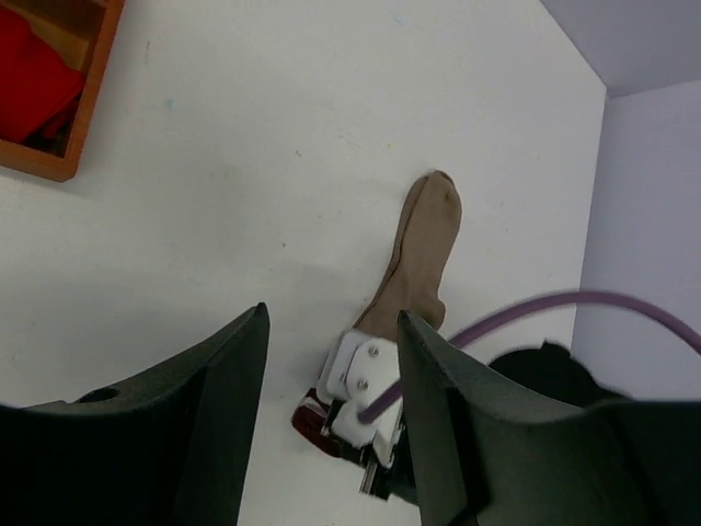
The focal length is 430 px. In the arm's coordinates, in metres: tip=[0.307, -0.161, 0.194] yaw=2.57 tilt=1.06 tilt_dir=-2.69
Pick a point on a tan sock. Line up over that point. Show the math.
Tan sock: pixel (429, 221)
Spot straight below the gripper: (156, 281)
Offset right in the image ~ 0.276 m
Offset up in the image ~ 0.053 m
Image right, in the arm's axes = (cos(yaw), sin(yaw)) = (cos(2.57), sin(2.57)) = (-0.841, 0.541)
Image up, in the arm's axes = (-sin(yaw), cos(yaw)) = (-0.541, -0.841)
Move = offset right * image right + offset up * image up = 0.276 * (-0.841, 0.541) + 0.053 * (-0.541, -0.841) = (-0.261, 0.105) m
New position = tip + move = (0.307, -0.161) + (-0.261, 0.105) = (0.046, -0.056) m
Distance to move = sqrt((-0.261)**2 + 0.105**2) = 0.281 m
Already lined up (within 0.02 m)? 0.281 >= 0.02, so no
